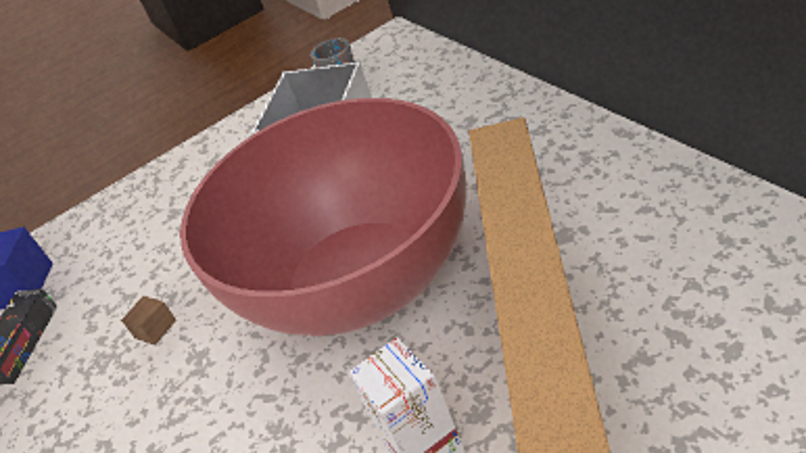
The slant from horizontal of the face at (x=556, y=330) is 0°.
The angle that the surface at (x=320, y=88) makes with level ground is 90°.
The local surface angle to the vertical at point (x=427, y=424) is 0°.
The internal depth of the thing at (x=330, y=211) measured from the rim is 76 mm.
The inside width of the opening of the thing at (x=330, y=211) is 169 mm.
